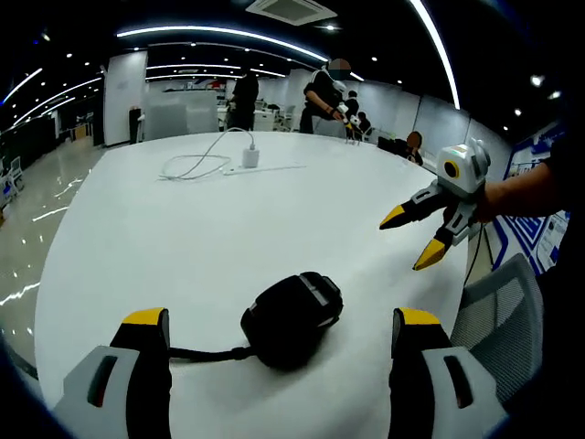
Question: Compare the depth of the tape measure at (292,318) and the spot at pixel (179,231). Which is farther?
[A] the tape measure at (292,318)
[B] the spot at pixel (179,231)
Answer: B

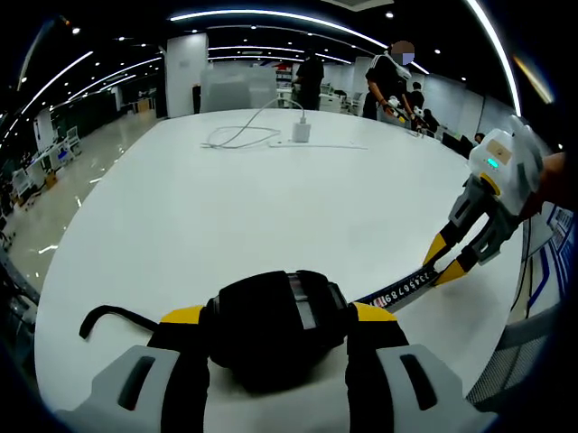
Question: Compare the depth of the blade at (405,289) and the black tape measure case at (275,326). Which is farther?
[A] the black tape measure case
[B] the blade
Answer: B

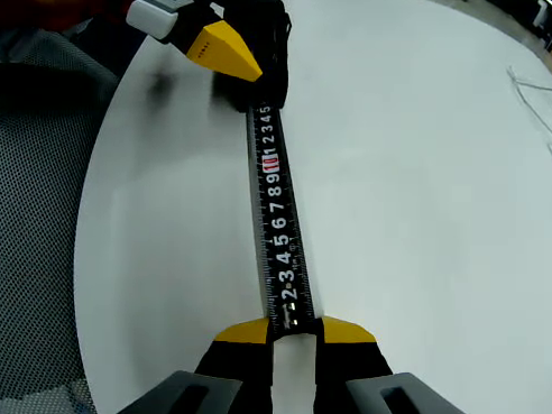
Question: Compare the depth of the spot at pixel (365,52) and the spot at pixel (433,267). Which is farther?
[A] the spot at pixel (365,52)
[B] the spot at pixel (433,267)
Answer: A

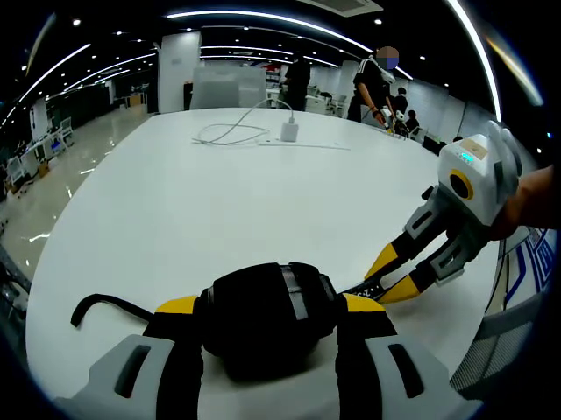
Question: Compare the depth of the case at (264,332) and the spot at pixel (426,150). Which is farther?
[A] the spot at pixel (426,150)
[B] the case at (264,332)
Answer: A

